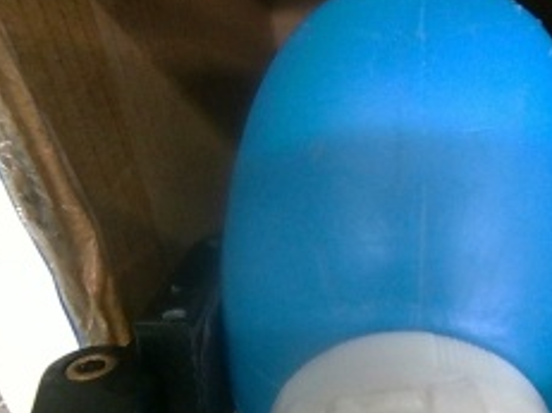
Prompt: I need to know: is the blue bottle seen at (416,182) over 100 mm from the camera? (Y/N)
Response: N

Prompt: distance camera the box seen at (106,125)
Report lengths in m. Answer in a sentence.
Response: The box seen at (106,125) has a depth from the camera of 0.088 m.

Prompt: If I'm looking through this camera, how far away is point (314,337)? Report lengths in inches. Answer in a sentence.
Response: Along the camera's viewing axis, point (314,337) is 2.8 in out.

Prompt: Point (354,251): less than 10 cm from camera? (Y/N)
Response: Y

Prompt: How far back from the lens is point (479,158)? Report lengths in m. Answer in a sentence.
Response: The distance between the lens and point (479,158) is 0.068 m.

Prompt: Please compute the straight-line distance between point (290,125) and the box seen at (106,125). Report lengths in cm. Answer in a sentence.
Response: The straight-line distance between point (290,125) and the box seen at (106,125) is 3.2 cm.

